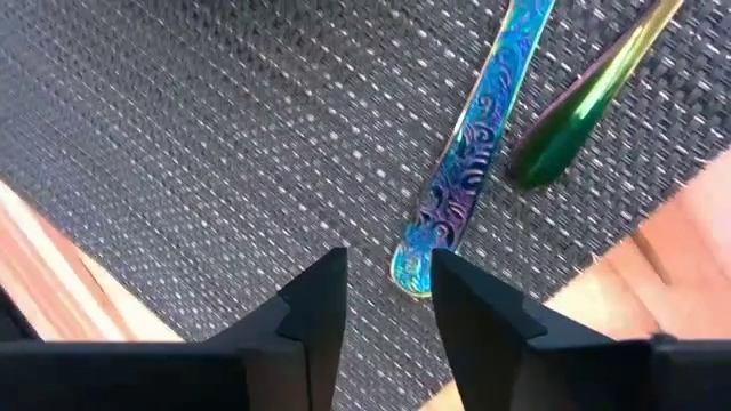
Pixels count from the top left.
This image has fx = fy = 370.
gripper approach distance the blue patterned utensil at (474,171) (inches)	0.7
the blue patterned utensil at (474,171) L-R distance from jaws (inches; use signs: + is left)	-0.9
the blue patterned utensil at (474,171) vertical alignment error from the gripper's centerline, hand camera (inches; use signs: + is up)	+1.0
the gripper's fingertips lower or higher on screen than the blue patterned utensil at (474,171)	lower
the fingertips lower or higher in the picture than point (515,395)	higher
